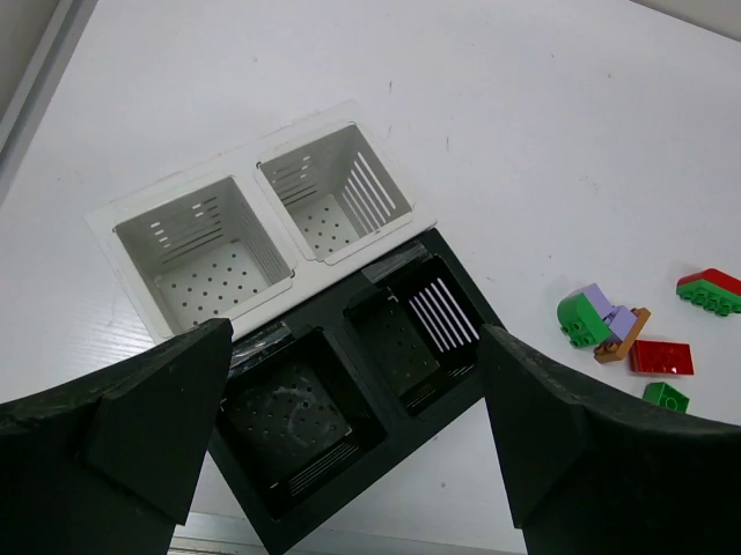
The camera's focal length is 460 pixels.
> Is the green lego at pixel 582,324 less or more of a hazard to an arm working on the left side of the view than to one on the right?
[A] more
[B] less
B
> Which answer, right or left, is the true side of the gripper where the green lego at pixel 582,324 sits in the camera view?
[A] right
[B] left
A
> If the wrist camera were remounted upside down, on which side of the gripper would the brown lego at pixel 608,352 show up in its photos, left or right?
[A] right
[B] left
B
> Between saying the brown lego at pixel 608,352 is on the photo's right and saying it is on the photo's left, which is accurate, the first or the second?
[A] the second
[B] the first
B
